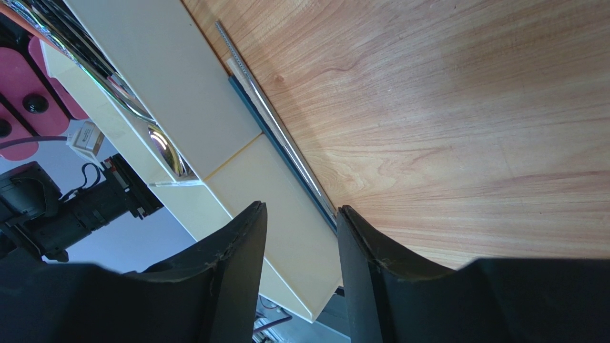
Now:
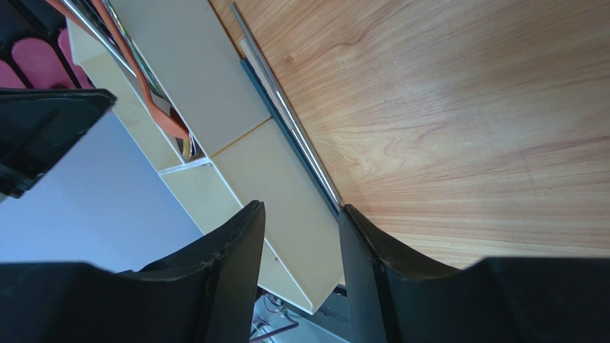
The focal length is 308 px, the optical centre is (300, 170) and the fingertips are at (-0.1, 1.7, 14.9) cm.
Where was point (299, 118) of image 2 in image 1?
[291, 135]
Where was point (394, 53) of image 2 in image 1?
[388, 81]
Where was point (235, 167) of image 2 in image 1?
[229, 186]
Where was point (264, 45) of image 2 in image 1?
[253, 64]
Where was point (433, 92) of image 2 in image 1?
[428, 120]
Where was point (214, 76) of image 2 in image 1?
[202, 96]
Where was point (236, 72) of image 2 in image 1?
[224, 89]
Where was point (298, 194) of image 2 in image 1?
[293, 207]
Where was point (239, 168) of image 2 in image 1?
[233, 188]
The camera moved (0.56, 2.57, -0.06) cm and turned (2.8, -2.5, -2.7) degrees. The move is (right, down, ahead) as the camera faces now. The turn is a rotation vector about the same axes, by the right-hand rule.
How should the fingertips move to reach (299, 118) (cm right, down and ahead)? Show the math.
In image 1: (291, 135)
Lens distortion: small
Corrected for the turn = (291, 135) rotated by (-2.8, 2.5, 2.7) degrees = (306, 150)
Disparity in y = 150 - 118 = 32 px
Pixels from centre = 150 - 170 = -20 px
Depth = (focal length * move down - pixels from centre * move ahead) / disparity = (308 * 2.57 - (-20) * (-0.06)) / 32 = (791.56 - 1.2) / 32 = 790.36 / 32 = 24.7 cm
Right of the camera = (x - centre x) * depth / focal length = (299 - 300) * 24.7 / 308 = -0.1 cm
Down from the camera = (y - centre y) * depth / focal length = (118 - 170) * 24.7 / 308 = -4.2 cm
Offset = (right, down, depth) - fingertips = (-0.1, -4.2, 24.7) - (-0.1, 1.7, 14.9) = (0.0, -5.9, 9.8) cm
Between the fingers? no
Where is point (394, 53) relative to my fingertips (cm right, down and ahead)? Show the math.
In image 1: (388, 81)
Lens distortion: small
Corrected for the turn = (388, 81) rotated by (-2.8, 2.5, 2.7) degrees = (405, 101)
Disparity in y = 101 - 53 = 48 px
Pixels from centre = 101 - 170 = -69 px
Depth = (focal length * move down - pixels from centre * move ahead) / disparity = (308 * 2.57 - (-69) * (-0.06)) / 48 = (791.56 - 4.14) / 48 = 787.42 / 48 = 16.4 cm
Right of the camera = (x - centre x) * depth / focal length = (394 - 300) * 16.4 / 308 = 5.0 cm
Down from the camera = (y - centre y) * depth / focal length = (53 - 170) * 16.4 / 308 = -6.2 cm
Offset = (right, down, depth) - fingertips = (5.0, -6.2, 16.4) - (-0.1, 1.7, 14.9) = (5.1, -7.9, 1.5) cm
Between the fingers? no
